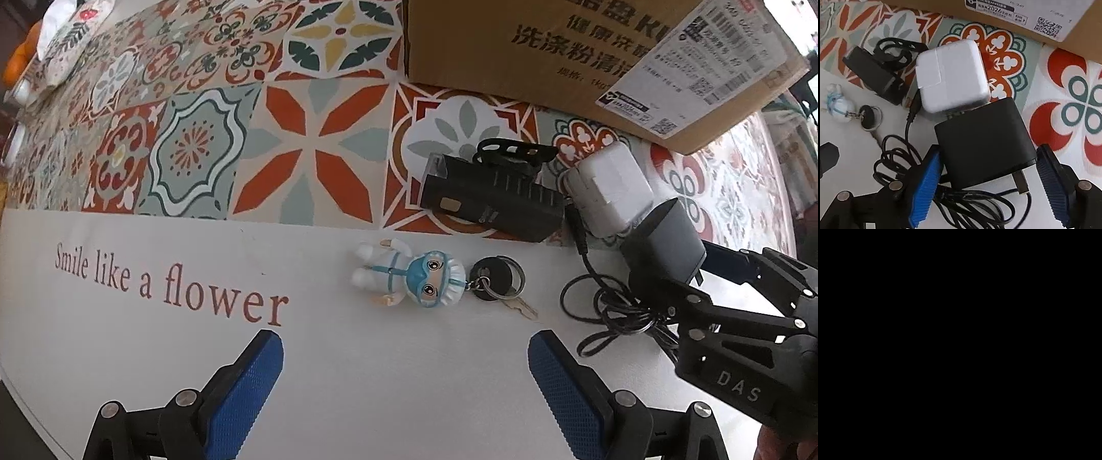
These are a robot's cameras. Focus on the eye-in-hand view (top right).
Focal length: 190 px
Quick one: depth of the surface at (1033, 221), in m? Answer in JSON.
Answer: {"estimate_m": 0.120}
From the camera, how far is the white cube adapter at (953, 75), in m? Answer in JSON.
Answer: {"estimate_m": 0.118}
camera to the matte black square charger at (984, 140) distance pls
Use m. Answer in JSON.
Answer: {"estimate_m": 0.102}
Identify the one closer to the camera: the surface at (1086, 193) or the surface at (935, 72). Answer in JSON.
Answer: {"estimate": "surface at (1086, 193)"}
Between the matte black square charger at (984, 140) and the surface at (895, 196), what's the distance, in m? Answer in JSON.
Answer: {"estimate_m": 0.055}
